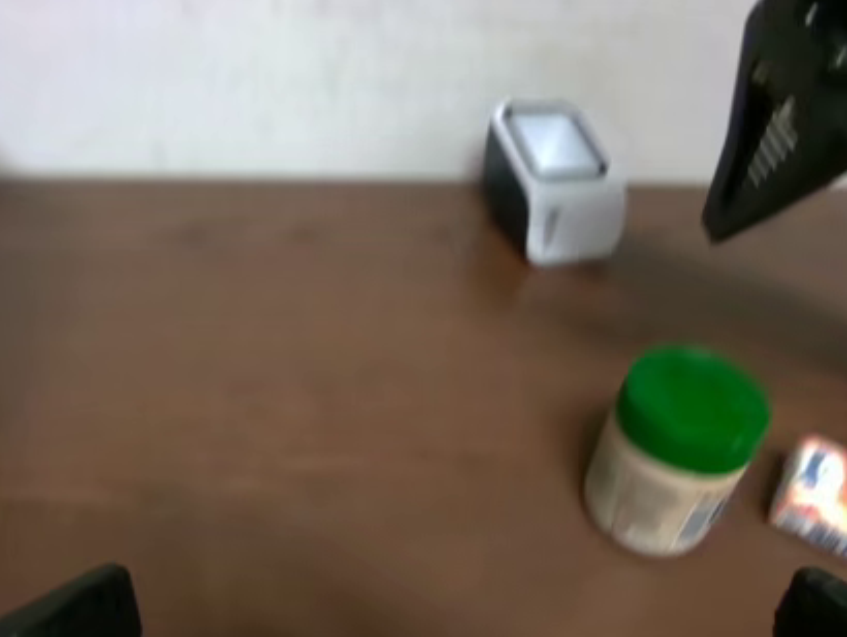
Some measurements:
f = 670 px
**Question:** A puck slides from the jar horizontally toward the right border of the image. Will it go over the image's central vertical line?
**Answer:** no

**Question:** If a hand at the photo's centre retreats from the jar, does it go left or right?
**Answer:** left

